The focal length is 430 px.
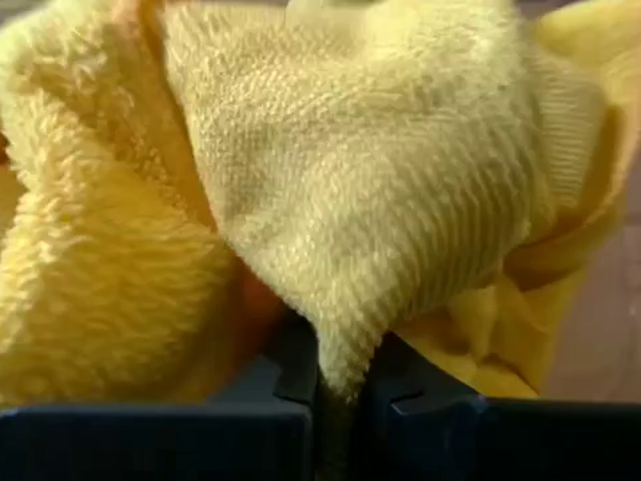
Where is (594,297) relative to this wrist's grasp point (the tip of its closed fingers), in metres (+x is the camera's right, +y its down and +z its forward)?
(0.171, 0.016, 0.175)

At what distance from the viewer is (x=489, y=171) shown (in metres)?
0.090

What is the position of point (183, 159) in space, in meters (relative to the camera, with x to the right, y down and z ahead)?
(-0.034, -0.020, 0.104)

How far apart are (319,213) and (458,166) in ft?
0.096

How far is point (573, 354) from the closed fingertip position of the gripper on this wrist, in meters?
0.235

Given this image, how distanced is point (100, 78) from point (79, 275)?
0.157 feet

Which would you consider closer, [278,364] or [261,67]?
[278,364]

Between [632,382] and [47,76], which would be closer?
[47,76]

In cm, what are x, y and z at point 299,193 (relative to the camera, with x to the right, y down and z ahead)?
(-0.5, -1.0, 9.3)

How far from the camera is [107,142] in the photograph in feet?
0.329

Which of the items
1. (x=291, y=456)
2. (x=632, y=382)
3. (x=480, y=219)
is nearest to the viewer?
(x=291, y=456)

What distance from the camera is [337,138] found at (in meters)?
0.093

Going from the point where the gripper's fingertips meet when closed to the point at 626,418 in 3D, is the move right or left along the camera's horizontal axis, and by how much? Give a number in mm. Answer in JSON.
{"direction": "right", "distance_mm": 24}

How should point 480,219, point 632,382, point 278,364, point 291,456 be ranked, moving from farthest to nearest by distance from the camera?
point 632,382, point 480,219, point 278,364, point 291,456

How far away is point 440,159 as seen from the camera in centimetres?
8.9

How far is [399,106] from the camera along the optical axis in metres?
0.095

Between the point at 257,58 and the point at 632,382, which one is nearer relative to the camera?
the point at 257,58

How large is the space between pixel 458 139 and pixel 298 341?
5.2cm

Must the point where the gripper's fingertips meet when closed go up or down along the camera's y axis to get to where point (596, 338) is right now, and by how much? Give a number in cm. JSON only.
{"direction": "down", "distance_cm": 4.2}

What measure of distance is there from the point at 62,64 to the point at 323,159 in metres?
0.067

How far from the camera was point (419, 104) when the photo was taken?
0.095 m

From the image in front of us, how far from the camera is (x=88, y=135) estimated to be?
9.8 centimetres

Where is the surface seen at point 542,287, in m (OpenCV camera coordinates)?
(0.075, 0.016, 0.153)

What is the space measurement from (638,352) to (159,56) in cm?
32.8

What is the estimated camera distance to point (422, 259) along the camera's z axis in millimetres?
86

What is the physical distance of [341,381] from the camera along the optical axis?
0.077 m

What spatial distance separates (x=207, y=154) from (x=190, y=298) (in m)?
0.033
